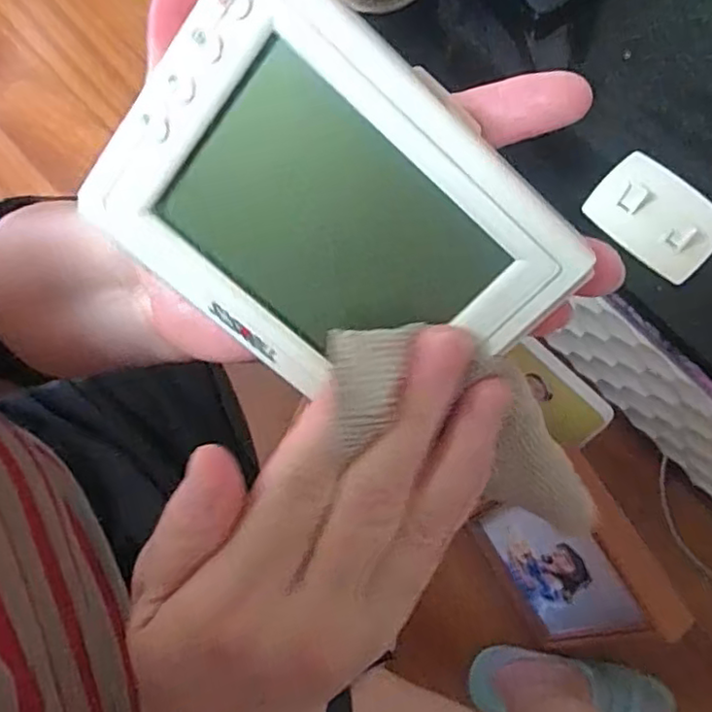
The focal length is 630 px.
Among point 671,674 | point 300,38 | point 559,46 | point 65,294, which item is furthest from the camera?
point 671,674

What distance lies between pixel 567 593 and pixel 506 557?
12.3 cm

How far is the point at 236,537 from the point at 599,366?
2.106ft

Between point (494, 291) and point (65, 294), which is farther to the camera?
point (65, 294)

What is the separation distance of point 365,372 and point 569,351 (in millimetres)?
651

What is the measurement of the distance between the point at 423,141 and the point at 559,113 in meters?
0.041

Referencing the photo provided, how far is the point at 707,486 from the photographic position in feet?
2.374

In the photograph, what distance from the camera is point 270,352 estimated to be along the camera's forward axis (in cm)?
18.7

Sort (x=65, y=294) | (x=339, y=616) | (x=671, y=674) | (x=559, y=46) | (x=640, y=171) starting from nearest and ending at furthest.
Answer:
(x=339, y=616) → (x=65, y=294) → (x=640, y=171) → (x=559, y=46) → (x=671, y=674)

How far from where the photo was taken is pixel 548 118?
0.161m

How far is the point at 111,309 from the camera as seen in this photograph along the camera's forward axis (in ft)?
0.842

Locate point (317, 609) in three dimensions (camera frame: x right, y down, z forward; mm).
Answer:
(-9, 69, 176)

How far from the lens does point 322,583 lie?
17.6 cm

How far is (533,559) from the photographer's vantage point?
0.748 meters

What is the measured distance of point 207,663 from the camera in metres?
0.179

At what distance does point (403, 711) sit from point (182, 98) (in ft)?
1.564

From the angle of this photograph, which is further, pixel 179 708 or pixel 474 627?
pixel 474 627

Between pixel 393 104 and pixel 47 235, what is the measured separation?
0.612 feet

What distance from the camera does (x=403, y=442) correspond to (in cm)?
16.6

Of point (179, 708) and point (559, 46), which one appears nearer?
point (179, 708)

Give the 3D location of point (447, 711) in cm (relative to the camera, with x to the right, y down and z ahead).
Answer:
(7.3, 27.1, 48.2)

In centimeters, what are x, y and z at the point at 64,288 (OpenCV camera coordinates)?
(-11.2, -2.7, 26.9)

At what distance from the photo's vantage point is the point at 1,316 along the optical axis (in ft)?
0.961
